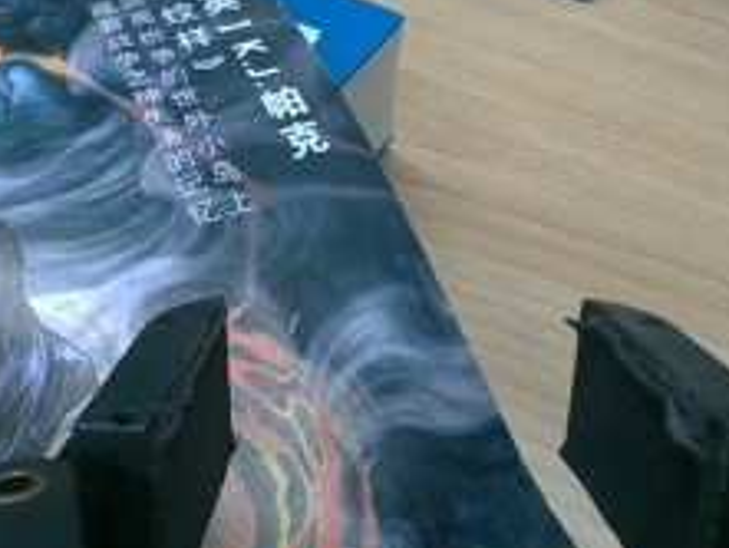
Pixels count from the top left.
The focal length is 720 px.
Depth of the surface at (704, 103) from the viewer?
20.5 centimetres.

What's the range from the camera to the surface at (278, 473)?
9.0 centimetres.

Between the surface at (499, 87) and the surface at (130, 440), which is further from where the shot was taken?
The surface at (499, 87).

